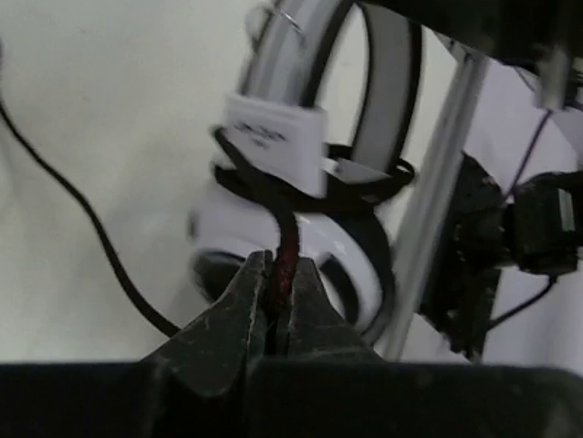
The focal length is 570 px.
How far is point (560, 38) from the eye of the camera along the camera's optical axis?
0.18m

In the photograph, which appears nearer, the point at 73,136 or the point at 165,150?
the point at 73,136

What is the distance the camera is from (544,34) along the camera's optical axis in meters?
0.18

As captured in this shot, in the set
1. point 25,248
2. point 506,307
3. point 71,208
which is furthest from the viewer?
point 506,307

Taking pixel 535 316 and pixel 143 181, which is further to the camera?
pixel 535 316

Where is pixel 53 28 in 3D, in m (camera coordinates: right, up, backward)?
(-0.154, 0.123, -0.367)

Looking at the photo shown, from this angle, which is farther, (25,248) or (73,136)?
(73,136)

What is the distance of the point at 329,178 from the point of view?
9.60 inches

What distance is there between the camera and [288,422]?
3.3 cm

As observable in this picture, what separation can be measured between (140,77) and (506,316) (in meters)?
0.46

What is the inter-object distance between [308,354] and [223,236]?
0.17 metres

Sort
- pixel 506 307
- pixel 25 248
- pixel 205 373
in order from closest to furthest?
pixel 205 373 → pixel 25 248 → pixel 506 307

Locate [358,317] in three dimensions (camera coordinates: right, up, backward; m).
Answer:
(0.029, -0.043, -0.251)

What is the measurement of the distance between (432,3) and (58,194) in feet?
0.81

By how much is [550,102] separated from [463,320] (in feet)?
1.34

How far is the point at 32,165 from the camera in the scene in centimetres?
34.3

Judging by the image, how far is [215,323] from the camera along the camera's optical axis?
9.8cm

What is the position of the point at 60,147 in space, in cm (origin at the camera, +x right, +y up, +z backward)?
(-14.4, 4.4, -35.6)

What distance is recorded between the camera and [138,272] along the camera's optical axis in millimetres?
372

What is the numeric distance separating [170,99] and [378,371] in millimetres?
401

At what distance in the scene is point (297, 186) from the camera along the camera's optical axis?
0.23m

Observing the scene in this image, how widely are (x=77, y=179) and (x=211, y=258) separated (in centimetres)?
14.9

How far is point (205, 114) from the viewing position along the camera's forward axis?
42.9 centimetres
